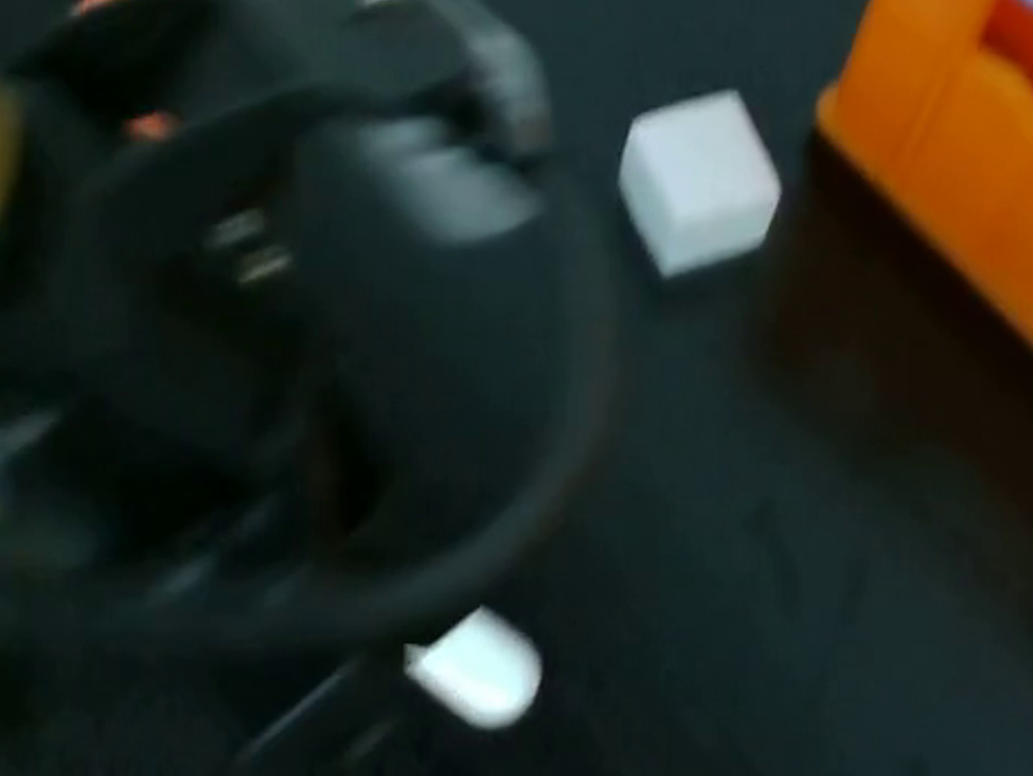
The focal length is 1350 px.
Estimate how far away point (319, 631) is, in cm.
19.1
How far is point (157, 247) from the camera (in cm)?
19.5
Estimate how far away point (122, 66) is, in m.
0.202
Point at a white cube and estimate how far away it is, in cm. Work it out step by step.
Location: (702, 180)
Opposite edges: (672, 103), (724, 261)
Size in the image = √((724 - 672)² + (261 - 103)²) = 166 px
Real size ≈ 4.7 cm
Depth = focal length × real size / size in the image = 1350 × 4.7 / 166 = 38.2 cm
